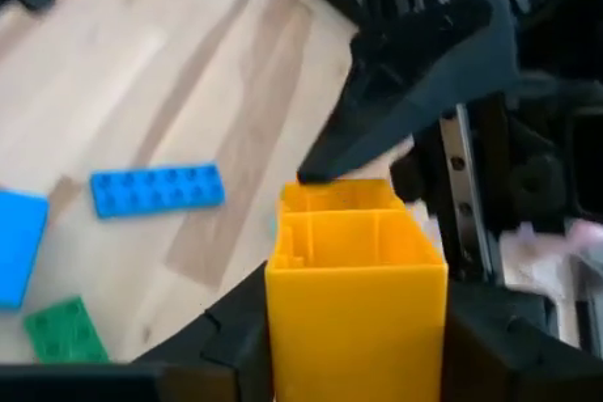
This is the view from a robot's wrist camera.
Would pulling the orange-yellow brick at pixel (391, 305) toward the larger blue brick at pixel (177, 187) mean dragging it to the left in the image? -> yes
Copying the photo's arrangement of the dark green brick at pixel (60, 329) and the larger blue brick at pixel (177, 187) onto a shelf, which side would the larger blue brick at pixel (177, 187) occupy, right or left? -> right
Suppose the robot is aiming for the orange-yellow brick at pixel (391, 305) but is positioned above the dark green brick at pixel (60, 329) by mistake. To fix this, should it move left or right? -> right
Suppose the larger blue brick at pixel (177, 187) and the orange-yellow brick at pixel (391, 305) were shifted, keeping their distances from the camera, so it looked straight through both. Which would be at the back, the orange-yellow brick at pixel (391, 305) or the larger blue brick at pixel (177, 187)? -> the larger blue brick
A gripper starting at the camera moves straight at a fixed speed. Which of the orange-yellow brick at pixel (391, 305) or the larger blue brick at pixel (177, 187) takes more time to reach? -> the larger blue brick
